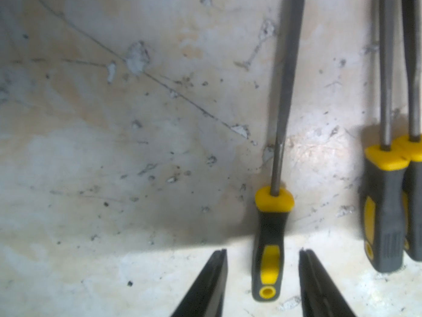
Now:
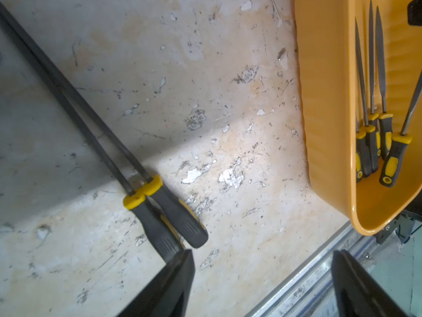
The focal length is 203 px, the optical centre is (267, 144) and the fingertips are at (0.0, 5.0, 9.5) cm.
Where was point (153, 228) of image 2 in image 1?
[391, 210]
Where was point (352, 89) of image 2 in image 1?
out of view
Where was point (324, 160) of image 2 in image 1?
out of view
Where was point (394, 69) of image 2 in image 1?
out of view
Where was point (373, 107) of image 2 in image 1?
out of view
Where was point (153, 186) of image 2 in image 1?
out of view
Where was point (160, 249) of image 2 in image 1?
[384, 244]
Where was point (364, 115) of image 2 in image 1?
out of view
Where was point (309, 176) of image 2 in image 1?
out of view
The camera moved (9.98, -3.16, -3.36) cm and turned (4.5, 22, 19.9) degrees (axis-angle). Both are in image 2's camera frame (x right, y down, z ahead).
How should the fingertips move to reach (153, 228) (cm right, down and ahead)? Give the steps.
Same point in image 1: (391, 210)
Lens distortion: small
Corrected for the turn = (391, 210) rotated by (-4.5, -22, -19.9) degrees = (318, 188)
Shift in x = 318 - 153 = 165 px
Pixels from centre = 318 - 267 = 51 px
Depth = (focal length * move right - pixels from centre * move ahead) / shift = (203 * 9.98 - 51 * (-3.36)) / 165 = (2025.94 - (-171.36)) / 165 = 2197.3 / 165 = 13.3 cm
Right of the camera: about -7.4 cm
Down from the camera: about 5.1 cm
From the fingertips = (right, down, depth) - fingertips = (-7.4, 5.1, 13.3) - (0.0, 5.0, 9.5) = (-7.4, 0.1, 3.8) cm
If I closed now, would that point be between the fingertips? no
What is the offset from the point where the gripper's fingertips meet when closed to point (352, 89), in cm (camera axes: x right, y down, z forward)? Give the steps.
Same point in image 1: out of view, so can't triangulate
Depth: about 13.7 cm
Right of the camera: about 5.7 cm
Down from the camera: about -3.5 cm
From the fingertips = (right, down, depth) - fingertips = (5.7, -3.5, 13.7) - (0.0, 5.0, 9.5) = (5.7, -8.5, 4.2) cm
If I closed now, would that point be between the fingertips? no
